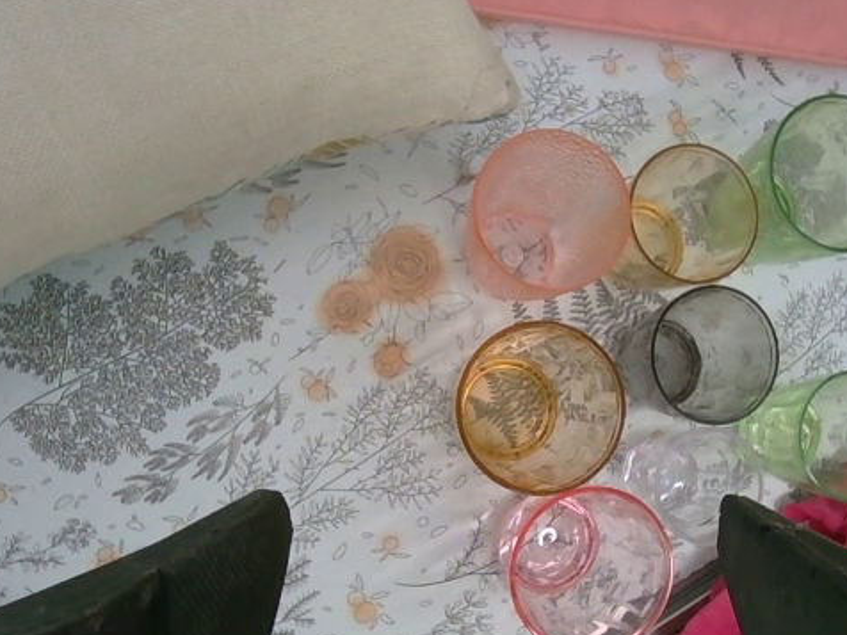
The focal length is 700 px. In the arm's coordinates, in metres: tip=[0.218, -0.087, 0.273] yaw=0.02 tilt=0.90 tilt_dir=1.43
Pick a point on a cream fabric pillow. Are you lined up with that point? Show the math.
Cream fabric pillow: at (93, 114)
Going straight down, the gripper lands at: (420, 458)
Offset right in the picture ~ -0.135 m
Offset up in the picture ~ 0.140 m
Picture right, in the arm's axes = (cos(yaw), sin(yaw)) = (cos(0.02), sin(0.02)) = (1.000, 0.020)
Picture up, in the arm's axes = (-sin(yaw), cos(yaw)) = (-0.020, 1.000)
Move = offset right * picture right + offset up * picture up = -0.135 * (1.000, 0.020) + 0.140 * (-0.020, 1.000) = (-0.138, 0.137) m
Target = tip + move = (0.218, -0.087) + (-0.138, 0.137) = (0.080, 0.050) m
Length of the move = sqrt((-0.138)**2 + 0.137**2) = 0.194 m
Lined up (within 0.02 m)? 0.194 >= 0.02, so no
